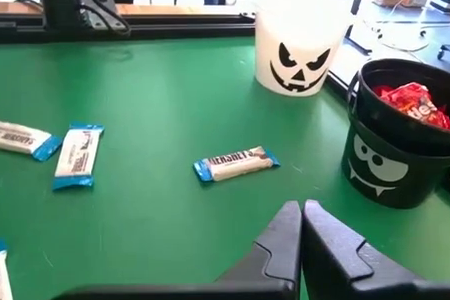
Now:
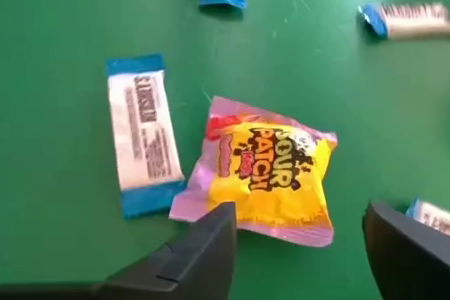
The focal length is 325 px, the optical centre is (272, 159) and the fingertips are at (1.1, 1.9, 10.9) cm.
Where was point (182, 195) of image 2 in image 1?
out of view
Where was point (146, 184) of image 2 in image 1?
out of view
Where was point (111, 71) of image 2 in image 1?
out of view
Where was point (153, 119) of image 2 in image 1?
out of view
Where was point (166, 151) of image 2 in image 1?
out of view
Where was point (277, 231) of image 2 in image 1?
out of view
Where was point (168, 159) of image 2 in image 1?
out of view
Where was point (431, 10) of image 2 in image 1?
[248, 152]
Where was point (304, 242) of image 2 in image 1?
out of view
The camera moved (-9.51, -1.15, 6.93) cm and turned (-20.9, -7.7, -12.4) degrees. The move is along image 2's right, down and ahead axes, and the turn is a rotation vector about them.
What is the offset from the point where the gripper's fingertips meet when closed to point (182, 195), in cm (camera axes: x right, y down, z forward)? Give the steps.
Match in image 1: out of view, so can't triangulate
Estimated depth ~ 15.7 cm
Right of the camera = (x - centre x) * depth / focal length = (182 - 272) * 15.7 / 325 = -4.3 cm
Down from the camera = (y - centre y) * depth / focal length = (195 - 159) * 15.7 / 325 = 1.7 cm
From the fingertips = (right, down, depth) - fingertips = (-4.3, 1.7, 15.7) - (1.1, 1.9, 10.9) = (-5.4, -0.2, 4.8) cm
Between the fingers? no
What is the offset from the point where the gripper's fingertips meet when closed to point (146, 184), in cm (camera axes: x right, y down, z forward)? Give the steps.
Match in image 1: out of view, so can't triangulate
Estimated depth ~ 16.1 cm
Right of the camera = (x - centre x) * depth / focal length = (146 - 272) * 16.1 / 325 = -6.2 cm
Down from the camera = (y - centre y) * depth / focal length = (184 - 159) * 16.1 / 325 = 1.2 cm
From the fingertips = (right, down, depth) - fingertips = (-6.2, 1.2, 16.1) - (1.1, 1.9, 10.9) = (-7.3, -0.7, 5.2) cm
Between the fingers? no
